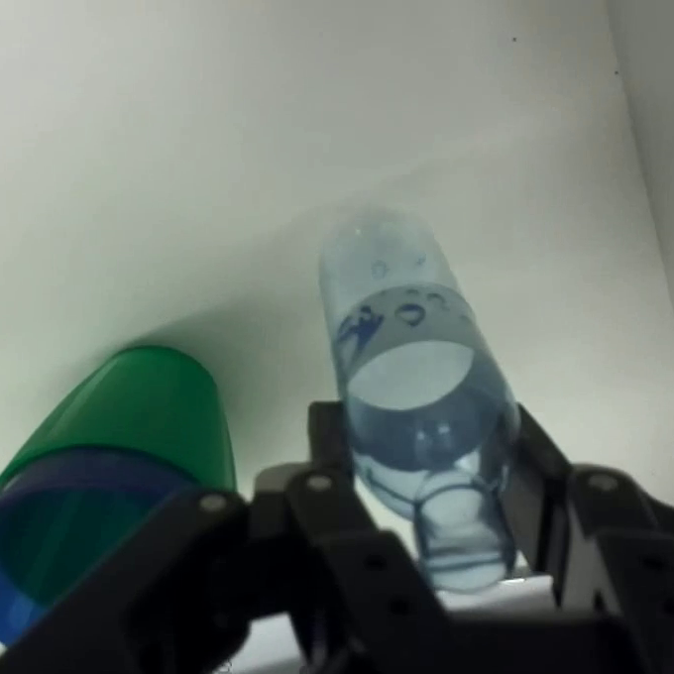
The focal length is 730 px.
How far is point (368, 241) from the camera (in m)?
0.204
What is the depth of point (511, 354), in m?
0.275
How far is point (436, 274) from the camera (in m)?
0.183
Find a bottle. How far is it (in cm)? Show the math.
Position in the image: (422, 388)
Opposite edges: (345, 414), (506, 382)
Size in the image = √((506 − 345)² + (414 − 382)²) = 164 px
Physical size ≈ 3.4 cm
Depth = focal length × physical size ÷ size in the image = 730 × 3.4 ÷ 164 = 15.1 cm
